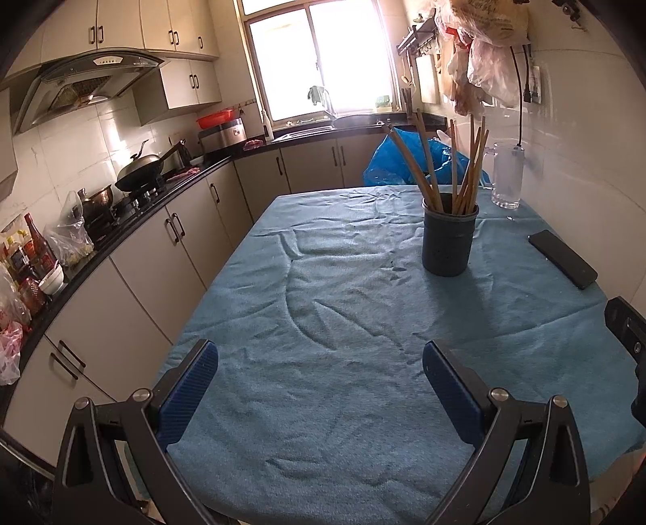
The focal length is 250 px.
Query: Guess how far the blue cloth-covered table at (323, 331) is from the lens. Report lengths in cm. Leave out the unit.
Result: 30
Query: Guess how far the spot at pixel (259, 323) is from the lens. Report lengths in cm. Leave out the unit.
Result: 32
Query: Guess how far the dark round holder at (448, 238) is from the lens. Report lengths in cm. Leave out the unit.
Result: 30
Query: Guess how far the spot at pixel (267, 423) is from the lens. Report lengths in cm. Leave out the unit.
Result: 21
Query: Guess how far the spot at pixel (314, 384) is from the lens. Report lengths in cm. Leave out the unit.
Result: 24
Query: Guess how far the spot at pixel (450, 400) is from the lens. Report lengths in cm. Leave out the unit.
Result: 8
